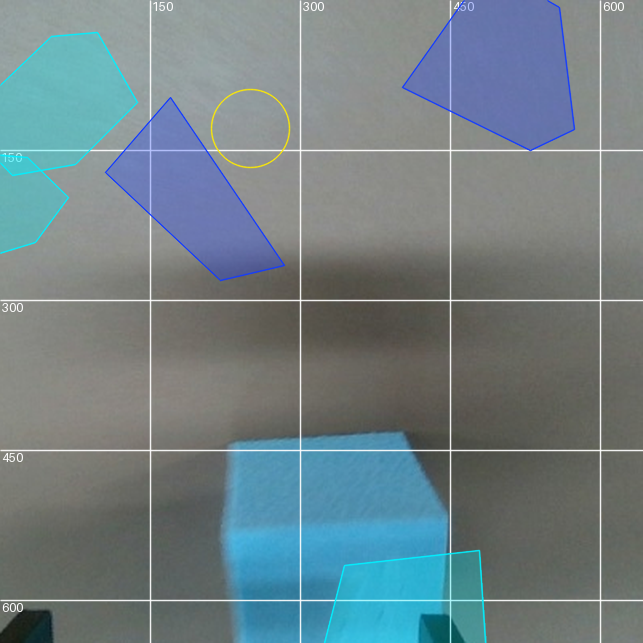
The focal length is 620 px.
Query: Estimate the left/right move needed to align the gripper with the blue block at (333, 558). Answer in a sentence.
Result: In the left-right direction, the blue block at (333, 558) is displaced from the claw by 2.4 centimeters right.
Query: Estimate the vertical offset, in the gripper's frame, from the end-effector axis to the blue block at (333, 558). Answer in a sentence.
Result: The up/down offset of the blue block at (333, 558) from the tool axis, in the tool frame, is 2.2 centimeters up.
